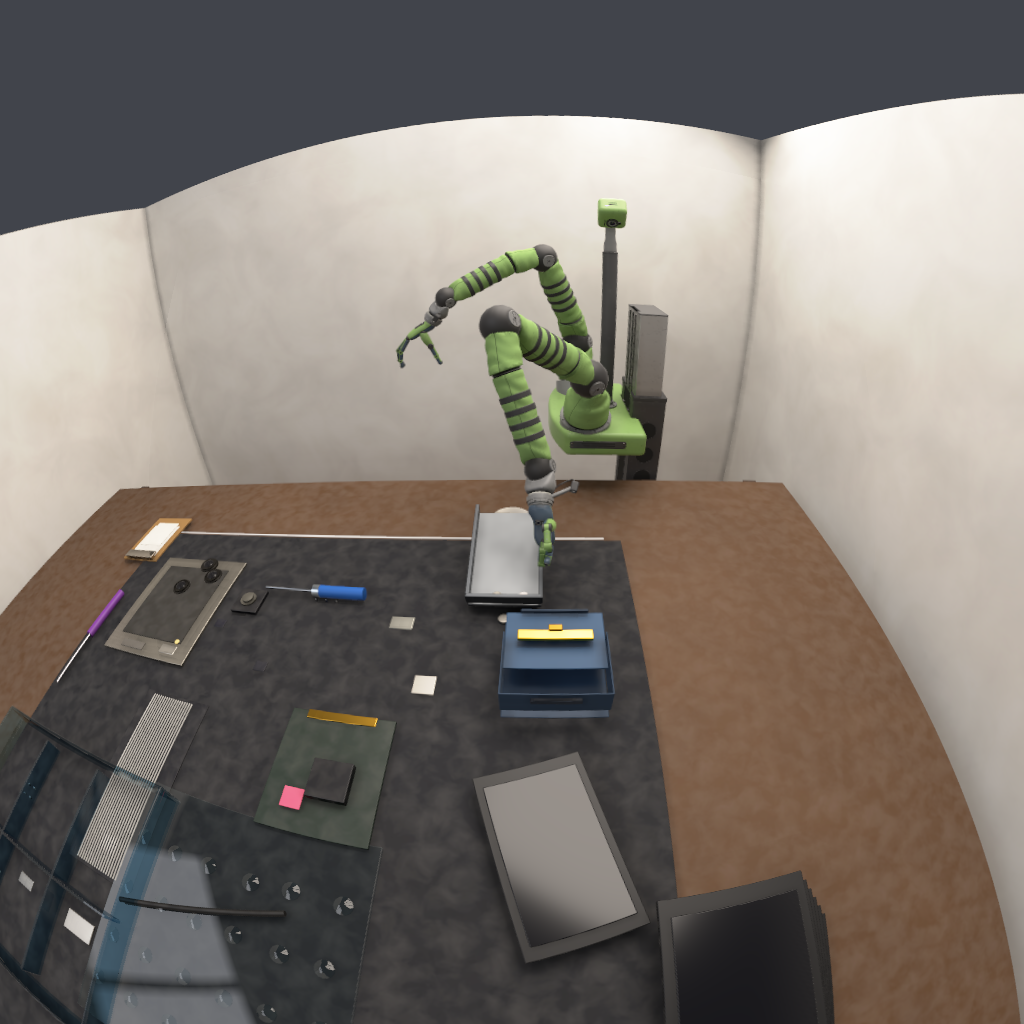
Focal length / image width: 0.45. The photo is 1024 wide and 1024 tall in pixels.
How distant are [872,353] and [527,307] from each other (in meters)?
1.557

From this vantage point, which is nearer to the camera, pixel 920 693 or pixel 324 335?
pixel 920 693

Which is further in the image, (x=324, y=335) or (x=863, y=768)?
(x=324, y=335)

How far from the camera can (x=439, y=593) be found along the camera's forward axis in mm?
1181

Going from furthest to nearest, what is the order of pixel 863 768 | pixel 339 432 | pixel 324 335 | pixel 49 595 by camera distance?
pixel 339 432 > pixel 324 335 > pixel 49 595 > pixel 863 768

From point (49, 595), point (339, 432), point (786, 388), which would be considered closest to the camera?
point (49, 595)

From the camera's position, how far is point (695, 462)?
2543 millimetres

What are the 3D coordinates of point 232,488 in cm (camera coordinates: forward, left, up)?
(171.5, 118.3, 10.0)

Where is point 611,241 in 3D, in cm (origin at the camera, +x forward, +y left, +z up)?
(130.7, -32.4, 88.0)

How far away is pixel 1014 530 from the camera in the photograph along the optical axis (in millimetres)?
608

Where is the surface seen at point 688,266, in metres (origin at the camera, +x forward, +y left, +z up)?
(1.933, -0.863, 1.201)

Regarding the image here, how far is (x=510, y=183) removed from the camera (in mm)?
1769

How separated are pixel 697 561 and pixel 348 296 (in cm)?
204.1

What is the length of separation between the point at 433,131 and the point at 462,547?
1.905 m

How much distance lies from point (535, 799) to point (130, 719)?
0.985 meters

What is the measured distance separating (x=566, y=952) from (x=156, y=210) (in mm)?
3482

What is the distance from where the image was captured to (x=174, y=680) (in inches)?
35.55

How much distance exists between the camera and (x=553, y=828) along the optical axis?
639mm

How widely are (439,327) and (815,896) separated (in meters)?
2.510

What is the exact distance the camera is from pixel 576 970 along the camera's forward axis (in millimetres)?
452

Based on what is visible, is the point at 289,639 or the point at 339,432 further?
the point at 339,432

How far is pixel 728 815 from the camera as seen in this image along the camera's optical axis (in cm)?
65.8

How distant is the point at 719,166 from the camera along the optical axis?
162.0 centimetres
